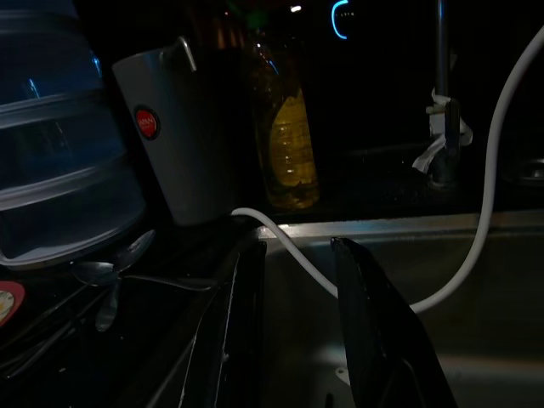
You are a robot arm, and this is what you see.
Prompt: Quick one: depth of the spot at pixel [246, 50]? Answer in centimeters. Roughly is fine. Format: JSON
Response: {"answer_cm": 44}

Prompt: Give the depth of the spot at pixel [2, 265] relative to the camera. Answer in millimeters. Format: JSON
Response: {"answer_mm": 509}

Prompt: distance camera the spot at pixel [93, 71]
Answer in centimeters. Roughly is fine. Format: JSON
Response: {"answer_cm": 55}

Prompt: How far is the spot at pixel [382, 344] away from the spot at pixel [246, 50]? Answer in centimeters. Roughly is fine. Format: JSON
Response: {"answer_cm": 43}

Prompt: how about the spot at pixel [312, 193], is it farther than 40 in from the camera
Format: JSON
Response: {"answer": false}

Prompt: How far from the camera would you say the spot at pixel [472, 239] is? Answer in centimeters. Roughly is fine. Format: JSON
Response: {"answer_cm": 39}

